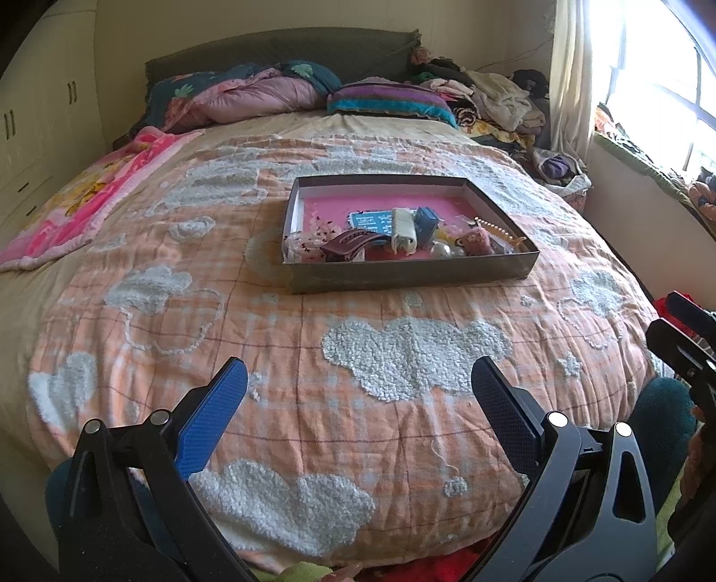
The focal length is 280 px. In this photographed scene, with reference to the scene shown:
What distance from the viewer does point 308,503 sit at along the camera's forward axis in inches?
5.88

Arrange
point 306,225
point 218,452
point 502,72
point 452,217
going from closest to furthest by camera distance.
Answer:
point 218,452 < point 306,225 < point 452,217 < point 502,72

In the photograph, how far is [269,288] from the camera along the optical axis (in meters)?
0.28

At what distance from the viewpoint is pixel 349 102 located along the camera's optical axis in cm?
104.6

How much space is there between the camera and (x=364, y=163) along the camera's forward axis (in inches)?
21.38

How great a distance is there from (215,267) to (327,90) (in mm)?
1244

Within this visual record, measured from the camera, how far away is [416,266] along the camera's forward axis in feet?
0.88

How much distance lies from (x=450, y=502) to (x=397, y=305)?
194 millimetres

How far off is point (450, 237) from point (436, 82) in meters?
1.59

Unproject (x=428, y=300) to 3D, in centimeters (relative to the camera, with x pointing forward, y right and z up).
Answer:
(28.4, 7.5, -1.6)

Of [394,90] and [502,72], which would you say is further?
[502,72]

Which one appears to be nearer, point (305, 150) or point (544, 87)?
point (305, 150)

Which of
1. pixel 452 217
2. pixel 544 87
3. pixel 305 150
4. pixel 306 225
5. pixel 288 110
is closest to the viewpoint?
pixel 306 225

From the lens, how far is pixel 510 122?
1327 mm

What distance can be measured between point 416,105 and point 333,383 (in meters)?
1.28

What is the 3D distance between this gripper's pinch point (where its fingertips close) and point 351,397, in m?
0.09

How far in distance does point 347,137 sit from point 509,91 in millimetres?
1489

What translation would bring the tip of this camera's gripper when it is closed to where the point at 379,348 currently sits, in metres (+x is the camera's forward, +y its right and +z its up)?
(0.110, 0.020, -0.021)

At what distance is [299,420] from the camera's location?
0.19 m

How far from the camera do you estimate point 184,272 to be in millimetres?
290

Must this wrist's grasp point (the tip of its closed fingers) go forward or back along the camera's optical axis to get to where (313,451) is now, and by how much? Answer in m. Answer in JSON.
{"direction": "forward", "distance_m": 0.043}

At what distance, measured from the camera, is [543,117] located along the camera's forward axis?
1.29 m

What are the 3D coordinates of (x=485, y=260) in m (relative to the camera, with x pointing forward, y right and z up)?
(0.276, 0.139, 0.027)

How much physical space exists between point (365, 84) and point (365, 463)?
141.1 cm

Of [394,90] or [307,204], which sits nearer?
[307,204]

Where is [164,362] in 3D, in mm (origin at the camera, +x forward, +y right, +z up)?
(207, -182, -73)

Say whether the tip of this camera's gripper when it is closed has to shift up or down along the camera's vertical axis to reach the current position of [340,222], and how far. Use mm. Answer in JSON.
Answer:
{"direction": "up", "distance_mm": 122}
